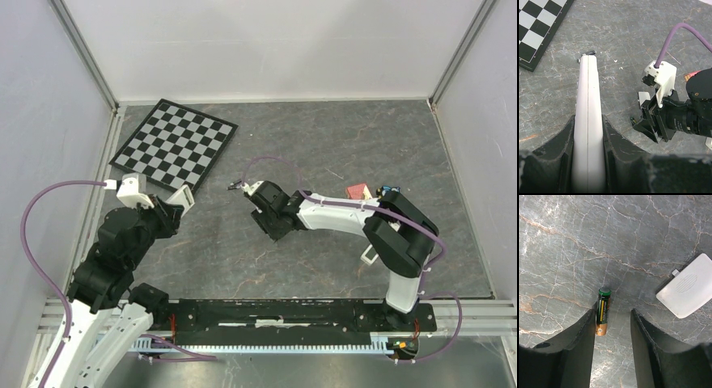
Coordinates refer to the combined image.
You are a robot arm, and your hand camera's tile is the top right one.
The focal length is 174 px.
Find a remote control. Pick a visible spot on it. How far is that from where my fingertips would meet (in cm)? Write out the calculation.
Where the fingertips would meet: pixel (589, 118), depth ≈ 14.9 cm
Remote control: pixel (588, 88), depth ≈ 12.7 cm
Ahead = object depth - fingertip depth = 12.7 - 14.9 = -2.2 cm
Right of the fingertips ≈ -0.1 cm
Down from the fingertips ≈ -2.5 cm
Distance = √(ahead² + right² + down²) = √((-2.2)² + (-0.1)² + (-2.5)²) = 3.3 cm
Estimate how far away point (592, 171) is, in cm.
8.0
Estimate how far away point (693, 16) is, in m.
0.696
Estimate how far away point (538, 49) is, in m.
0.372
